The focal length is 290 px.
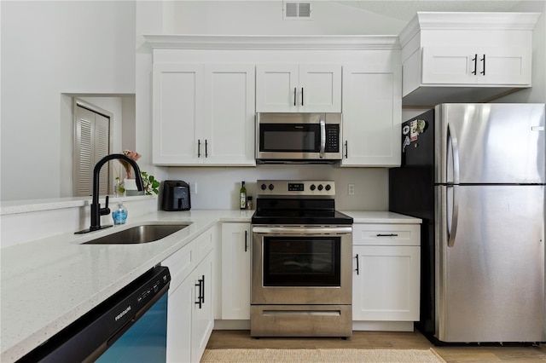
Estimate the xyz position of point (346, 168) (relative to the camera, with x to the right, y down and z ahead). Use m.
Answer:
(0.72, -0.13, 2.85)

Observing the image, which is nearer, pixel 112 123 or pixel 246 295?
pixel 246 295

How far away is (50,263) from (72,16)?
316 cm

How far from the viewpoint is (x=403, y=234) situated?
7.25ft

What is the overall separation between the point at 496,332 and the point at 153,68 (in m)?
3.27

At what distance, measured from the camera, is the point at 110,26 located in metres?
2.96

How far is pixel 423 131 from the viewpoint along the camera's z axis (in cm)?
220

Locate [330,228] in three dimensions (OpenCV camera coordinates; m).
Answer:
(0.42, 0.35, 2.14)

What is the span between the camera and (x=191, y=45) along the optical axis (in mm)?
2459

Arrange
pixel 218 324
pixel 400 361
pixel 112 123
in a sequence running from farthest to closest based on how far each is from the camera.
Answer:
1. pixel 112 123
2. pixel 218 324
3. pixel 400 361

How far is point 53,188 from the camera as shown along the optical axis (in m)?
3.09

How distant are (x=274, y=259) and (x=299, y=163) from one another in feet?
3.24

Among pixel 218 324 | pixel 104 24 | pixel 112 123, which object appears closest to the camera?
pixel 218 324

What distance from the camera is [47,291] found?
0.68m

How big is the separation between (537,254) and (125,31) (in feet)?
13.1

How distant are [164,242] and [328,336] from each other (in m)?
1.56

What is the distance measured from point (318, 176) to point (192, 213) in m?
1.23

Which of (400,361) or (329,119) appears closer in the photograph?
(400,361)

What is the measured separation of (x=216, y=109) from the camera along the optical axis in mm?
2484

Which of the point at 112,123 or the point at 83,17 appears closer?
the point at 83,17

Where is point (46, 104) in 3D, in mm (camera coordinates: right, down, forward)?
(-2392, -815, 3070)

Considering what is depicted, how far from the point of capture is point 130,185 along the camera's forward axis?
225 cm

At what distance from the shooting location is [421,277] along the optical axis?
86.7 inches
